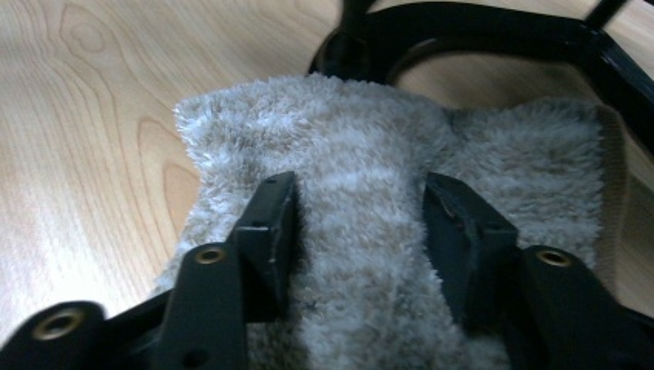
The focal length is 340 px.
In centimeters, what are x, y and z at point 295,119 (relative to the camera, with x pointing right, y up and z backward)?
(-1.2, 2.5, -12.9)

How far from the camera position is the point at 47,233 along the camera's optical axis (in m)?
0.112

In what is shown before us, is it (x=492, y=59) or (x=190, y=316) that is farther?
(x=492, y=59)

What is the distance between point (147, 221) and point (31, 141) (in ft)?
0.196

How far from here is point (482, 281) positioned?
7.2cm

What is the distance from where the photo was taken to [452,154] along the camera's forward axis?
0.416 ft

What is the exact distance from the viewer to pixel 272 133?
0.412 feet

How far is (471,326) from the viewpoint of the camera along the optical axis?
0.252ft

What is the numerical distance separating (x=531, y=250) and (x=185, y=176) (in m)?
0.116

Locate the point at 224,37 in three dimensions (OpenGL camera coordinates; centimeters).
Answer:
(-5.7, 8.2, -18.7)

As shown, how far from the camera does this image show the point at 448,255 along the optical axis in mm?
82

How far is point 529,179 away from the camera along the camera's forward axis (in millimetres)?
118

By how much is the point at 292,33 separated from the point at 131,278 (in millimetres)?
159

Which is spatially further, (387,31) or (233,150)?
(387,31)

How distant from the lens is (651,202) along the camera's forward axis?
0.175m

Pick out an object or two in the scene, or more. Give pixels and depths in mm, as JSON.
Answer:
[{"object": "cloth", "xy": [355, 139], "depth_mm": 117}]

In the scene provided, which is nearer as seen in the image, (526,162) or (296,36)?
(526,162)

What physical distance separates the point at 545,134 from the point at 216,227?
0.122m
